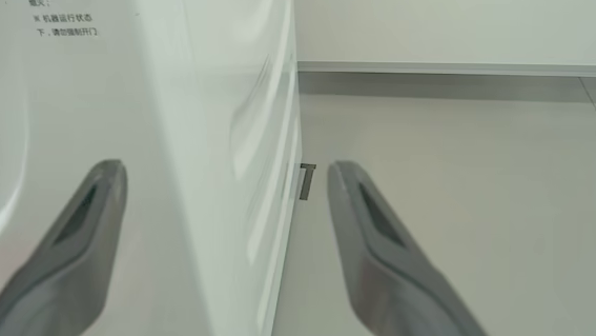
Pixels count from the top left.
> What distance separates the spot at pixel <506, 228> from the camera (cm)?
65.2
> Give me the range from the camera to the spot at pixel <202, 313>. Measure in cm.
29.5
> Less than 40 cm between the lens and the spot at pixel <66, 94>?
Yes
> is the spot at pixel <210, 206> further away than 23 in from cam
No
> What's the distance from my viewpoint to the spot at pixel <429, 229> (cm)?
64.7
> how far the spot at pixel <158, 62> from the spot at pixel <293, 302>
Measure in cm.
40.4
